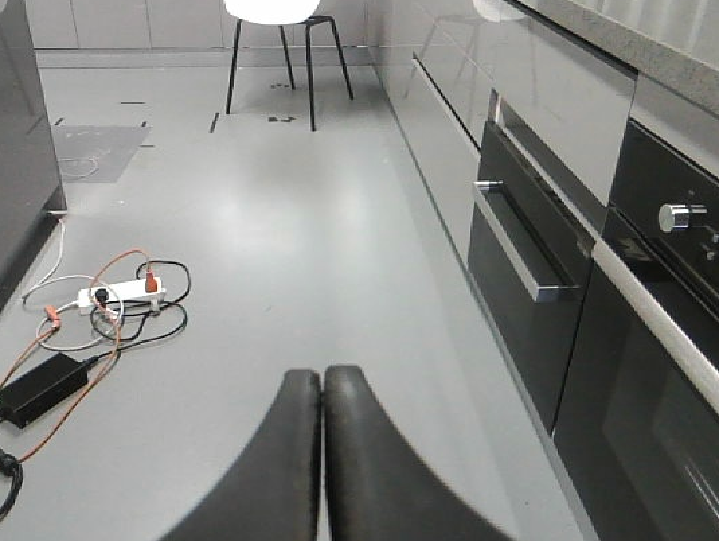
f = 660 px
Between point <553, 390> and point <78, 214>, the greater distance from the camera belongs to point <78, 214>.
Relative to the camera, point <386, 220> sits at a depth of 2.2 metres.
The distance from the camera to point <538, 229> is 1.2 metres.
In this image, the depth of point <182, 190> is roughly 2.4 metres.
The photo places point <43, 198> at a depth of 2.0 metres.
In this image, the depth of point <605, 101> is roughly 0.9 metres.
